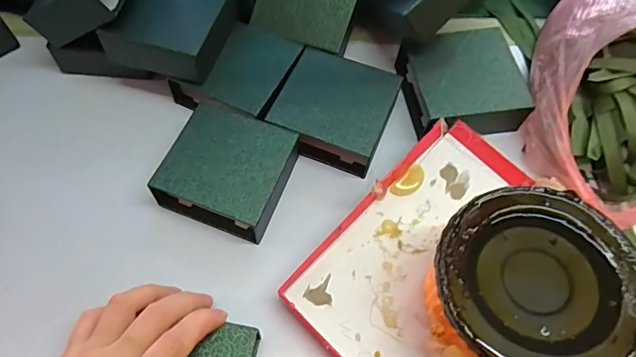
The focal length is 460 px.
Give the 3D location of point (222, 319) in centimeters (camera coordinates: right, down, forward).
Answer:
(-6.3, 9.3, 29.2)

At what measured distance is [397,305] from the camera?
340 mm

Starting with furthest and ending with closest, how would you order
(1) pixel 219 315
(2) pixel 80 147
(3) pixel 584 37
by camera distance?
(2) pixel 80 147 → (3) pixel 584 37 → (1) pixel 219 315

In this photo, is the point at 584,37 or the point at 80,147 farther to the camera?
the point at 80,147

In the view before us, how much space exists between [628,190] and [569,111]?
7.7 cm

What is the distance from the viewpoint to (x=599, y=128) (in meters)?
0.39

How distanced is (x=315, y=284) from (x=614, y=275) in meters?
0.18

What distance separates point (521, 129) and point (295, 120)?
200 mm

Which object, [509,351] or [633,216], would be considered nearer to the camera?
[509,351]

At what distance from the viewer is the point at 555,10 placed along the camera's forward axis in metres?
0.48

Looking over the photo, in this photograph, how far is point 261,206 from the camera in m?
0.34

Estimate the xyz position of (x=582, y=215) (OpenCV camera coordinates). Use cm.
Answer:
(16.0, 2.3, 29.8)

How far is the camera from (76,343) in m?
0.27

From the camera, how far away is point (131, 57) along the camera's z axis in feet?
1.25

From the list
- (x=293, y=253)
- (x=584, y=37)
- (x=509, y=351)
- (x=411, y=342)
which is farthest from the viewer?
(x=584, y=37)

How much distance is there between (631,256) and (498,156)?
0.12 metres

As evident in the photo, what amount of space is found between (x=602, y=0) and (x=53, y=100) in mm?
541

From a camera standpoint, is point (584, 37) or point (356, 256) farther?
point (584, 37)

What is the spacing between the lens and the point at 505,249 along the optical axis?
29.3 centimetres

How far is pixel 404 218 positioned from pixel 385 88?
0.11m

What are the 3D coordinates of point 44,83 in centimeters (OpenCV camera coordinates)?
(-29.4, -10.2, 46.7)

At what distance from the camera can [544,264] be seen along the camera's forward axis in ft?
0.95

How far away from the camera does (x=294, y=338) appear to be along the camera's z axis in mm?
327
